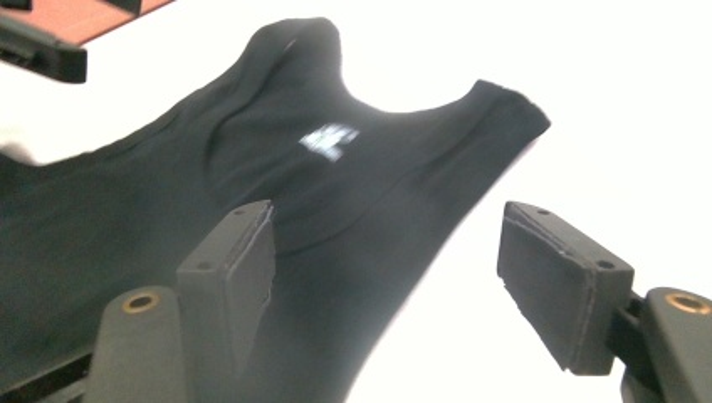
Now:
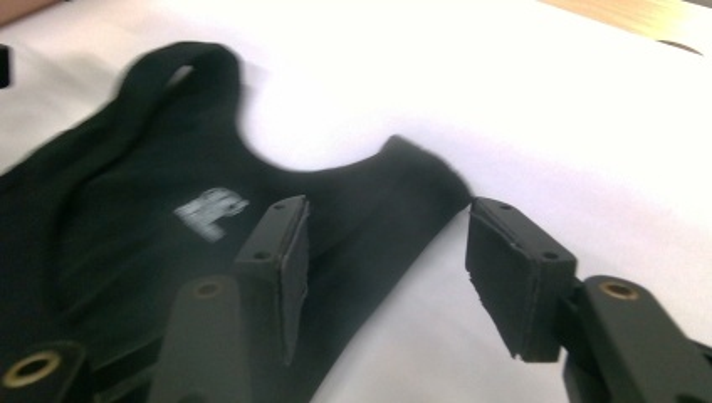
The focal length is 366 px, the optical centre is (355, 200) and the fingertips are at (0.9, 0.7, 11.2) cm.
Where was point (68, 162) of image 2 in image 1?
[208, 107]
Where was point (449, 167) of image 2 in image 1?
[529, 107]
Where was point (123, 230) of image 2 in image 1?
[259, 154]
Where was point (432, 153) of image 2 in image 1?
[515, 95]
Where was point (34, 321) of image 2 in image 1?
[203, 212]
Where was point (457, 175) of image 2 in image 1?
[537, 113]
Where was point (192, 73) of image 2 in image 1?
[299, 42]
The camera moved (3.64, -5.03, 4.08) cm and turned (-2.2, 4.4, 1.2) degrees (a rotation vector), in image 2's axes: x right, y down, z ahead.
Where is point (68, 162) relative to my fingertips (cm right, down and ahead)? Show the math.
Same point in image 1: (208, 107)
Lens distortion: small
Corrected for the turn = (208, 107) rotated by (2.2, -4.4, -1.2) degrees = (170, 92)
Shift in x = 170 - 68 = 102 px
Pixels from centre = 170 - 355 = -185 px
Depth = (focal length * move right - pixels from centre * move ahead) / shift = (366 * 3.64 - (-185) * 4.08) / 102 = (1332.24 - (-754.8)) / 102 = 2087.04 / 102 = 20.5 cm
Right of the camera ≈ -16.3 cm
Down from the camera ≈ -2.2 cm
Offset = (right, down, depth) - fingertips = (-16.3, -2.2, 20.5) - (0.9, 0.7, 11.2) = (-17.2, -2.9, 9.3) cm
Between the fingers? no
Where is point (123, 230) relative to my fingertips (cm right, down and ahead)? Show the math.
Same point in image 1: (259, 154)
Lens distortion: small
Corrected for the turn = (259, 154) rotated by (2.2, -4.4, -1.2) degrees = (227, 141)
Shift in x = 227 - 123 = 104 px
Pixels from centre = 227 - 355 = -128 px
Depth = (focal length * move right - pixels from centre * move ahead) / shift = (366 * 3.64 - (-128) * 4.08) / 104 = (1332.24 - (-522.24)) / 104 = 1854.48 / 104 = 17.8 cm
Right of the camera = (x - centre x) * depth / focal length = (123 - 355) * 17.8 / 366 = -11.3 cm
Down from the camera = (y - centre y) * depth / focal length = (230 - 200) * 17.8 / 366 = 1.5 cm
Offset = (right, down, depth) - fingertips = (-11.3, 1.5, 17.8) - (0.9, 0.7, 11.2) = (-12.2, 0.8, 6.6) cm
Between the fingers? no
